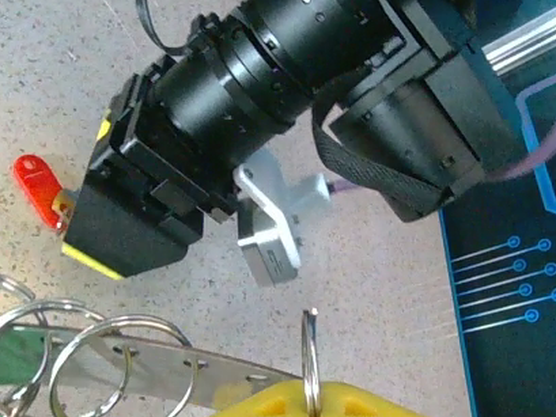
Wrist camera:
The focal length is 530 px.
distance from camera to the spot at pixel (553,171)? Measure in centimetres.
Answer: 73.7 cm
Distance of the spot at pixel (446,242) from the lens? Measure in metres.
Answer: 0.799 m
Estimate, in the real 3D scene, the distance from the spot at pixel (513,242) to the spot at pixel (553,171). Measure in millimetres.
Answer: 118 mm
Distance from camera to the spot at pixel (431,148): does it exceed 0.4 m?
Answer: nope
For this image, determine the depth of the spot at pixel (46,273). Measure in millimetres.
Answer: 304 mm
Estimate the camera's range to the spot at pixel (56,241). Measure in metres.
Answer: 0.315 m
